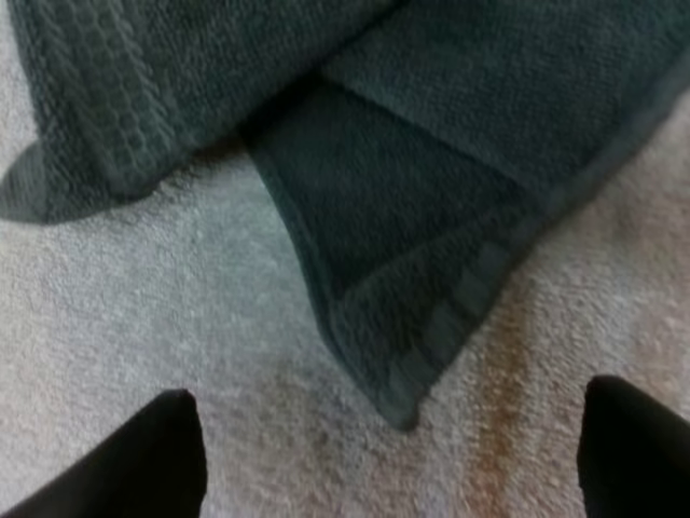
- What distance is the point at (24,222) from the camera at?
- Approximately 9.6 in.
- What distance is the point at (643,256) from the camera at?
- Approximately 7.3 in.
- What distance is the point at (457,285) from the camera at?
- Approximately 7.9 in.
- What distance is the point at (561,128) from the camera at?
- Approximately 7.4 in.
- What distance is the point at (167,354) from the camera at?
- Approximately 9.3 in.
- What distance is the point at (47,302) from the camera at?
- Approximately 9.8 in.
